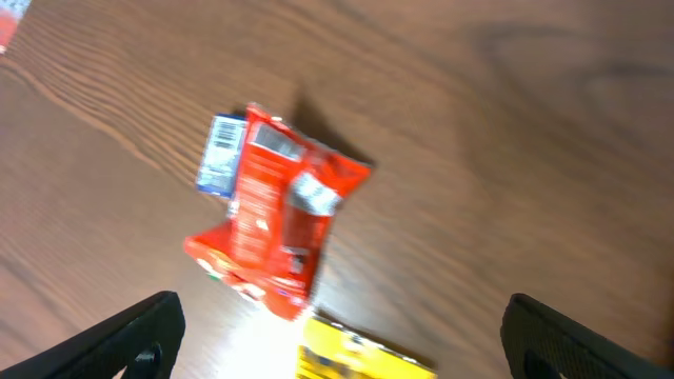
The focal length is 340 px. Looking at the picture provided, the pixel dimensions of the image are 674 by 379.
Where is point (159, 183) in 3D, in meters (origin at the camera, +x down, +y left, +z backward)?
(-0.007, 0.190, -0.359)

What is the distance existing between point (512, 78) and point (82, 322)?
1.614 ft

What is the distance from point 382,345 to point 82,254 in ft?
1.098

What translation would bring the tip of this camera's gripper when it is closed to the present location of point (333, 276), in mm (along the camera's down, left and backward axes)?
(44, 5, -214)

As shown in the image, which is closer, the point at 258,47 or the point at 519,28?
the point at 519,28

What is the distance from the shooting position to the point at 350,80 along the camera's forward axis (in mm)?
325

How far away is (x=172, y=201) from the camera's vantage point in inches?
13.91

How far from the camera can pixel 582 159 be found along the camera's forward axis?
10.83 inches

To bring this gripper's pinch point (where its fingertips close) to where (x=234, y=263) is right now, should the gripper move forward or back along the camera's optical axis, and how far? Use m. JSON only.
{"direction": "forward", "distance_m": 0.184}

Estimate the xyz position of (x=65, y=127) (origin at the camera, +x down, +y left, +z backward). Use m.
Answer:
(-0.072, 0.320, -0.395)

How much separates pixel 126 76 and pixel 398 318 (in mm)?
388

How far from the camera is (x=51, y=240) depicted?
0.382 metres

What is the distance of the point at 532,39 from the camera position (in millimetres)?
293

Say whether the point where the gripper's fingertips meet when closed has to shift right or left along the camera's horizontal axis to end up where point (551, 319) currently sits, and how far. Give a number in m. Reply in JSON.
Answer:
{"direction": "right", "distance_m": 0.048}

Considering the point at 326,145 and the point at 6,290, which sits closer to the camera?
the point at 326,145

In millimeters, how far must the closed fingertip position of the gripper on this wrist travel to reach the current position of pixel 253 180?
194

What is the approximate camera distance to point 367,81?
322mm

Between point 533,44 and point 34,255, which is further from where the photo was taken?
point 34,255

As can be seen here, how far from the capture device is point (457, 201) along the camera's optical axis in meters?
0.293

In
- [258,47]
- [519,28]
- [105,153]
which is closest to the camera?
[519,28]

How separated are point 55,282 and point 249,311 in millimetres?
236

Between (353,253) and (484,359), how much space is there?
0.137 meters

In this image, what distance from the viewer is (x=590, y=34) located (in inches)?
11.18

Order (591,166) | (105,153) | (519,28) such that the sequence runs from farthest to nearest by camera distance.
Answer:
(105,153), (519,28), (591,166)

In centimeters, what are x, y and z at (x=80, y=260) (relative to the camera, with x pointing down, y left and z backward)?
(7.8, 28.4, -37.1)

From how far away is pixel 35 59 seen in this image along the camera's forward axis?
1.366 feet

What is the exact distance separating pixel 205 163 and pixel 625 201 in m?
0.357
